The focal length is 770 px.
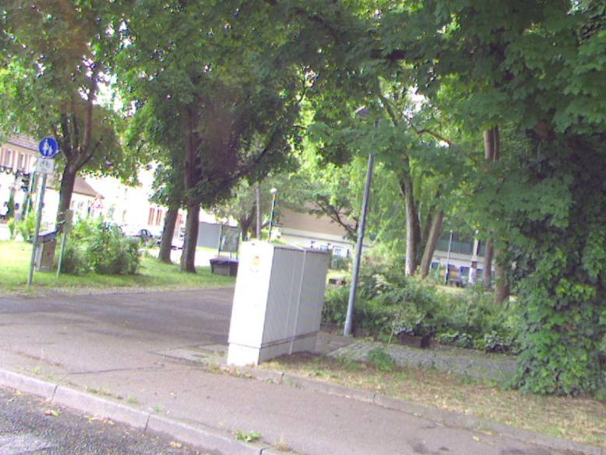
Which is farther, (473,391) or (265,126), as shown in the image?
(265,126)

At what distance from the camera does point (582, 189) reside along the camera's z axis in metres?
8.39

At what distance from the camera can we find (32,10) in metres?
12.2

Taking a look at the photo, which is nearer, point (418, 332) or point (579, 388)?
point (579, 388)

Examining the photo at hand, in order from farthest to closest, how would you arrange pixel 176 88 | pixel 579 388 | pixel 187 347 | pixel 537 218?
pixel 176 88 > pixel 187 347 > pixel 579 388 > pixel 537 218

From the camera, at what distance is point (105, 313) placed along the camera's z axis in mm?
12696

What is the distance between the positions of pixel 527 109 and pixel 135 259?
685 inches

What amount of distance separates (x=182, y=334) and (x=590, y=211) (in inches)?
236

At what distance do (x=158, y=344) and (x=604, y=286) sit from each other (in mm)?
5432

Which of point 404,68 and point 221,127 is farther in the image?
point 221,127

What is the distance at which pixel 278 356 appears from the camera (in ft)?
29.1

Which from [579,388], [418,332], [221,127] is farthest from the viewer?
[221,127]

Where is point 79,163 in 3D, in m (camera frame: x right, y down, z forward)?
(-8.86, -2.46, 30.65)

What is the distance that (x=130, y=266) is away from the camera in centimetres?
2238

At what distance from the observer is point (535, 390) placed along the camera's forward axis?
836 centimetres

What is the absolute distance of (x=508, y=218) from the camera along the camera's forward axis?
8075 millimetres

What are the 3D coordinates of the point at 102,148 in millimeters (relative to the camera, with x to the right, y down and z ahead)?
(-8587, -3243, 33147)

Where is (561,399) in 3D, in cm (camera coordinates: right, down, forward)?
(279, 179, 831)

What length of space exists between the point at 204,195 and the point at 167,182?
1.78 meters

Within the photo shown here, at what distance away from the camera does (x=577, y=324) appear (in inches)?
334

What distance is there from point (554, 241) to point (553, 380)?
1.47 metres

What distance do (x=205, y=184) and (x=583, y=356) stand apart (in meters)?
19.6

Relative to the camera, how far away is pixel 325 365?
346 inches
